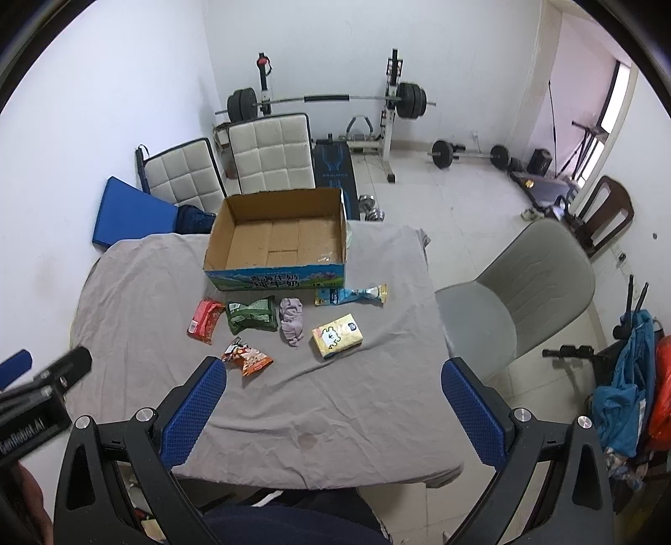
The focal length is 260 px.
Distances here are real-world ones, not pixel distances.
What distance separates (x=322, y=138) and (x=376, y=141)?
50.6cm

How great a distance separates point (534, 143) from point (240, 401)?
3.574 m

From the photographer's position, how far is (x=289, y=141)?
1127 millimetres

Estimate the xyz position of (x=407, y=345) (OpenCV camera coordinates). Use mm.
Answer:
(172, 142, 575)

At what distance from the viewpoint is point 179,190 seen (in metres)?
1.112

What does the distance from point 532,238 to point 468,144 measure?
2.139 m

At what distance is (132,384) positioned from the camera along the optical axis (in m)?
0.489

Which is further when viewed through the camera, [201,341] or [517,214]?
[517,214]

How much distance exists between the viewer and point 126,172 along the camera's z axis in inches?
33.57

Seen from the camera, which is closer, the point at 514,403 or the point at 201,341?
the point at 201,341

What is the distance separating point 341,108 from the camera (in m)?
1.898

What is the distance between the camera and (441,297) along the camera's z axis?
38.31 inches

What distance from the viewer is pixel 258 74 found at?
1593 millimetres

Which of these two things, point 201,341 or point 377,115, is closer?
point 201,341

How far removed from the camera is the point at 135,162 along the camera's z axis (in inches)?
35.60

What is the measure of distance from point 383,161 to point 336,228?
1.754 metres

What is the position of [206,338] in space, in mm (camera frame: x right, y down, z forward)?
(-308, 134, 570)
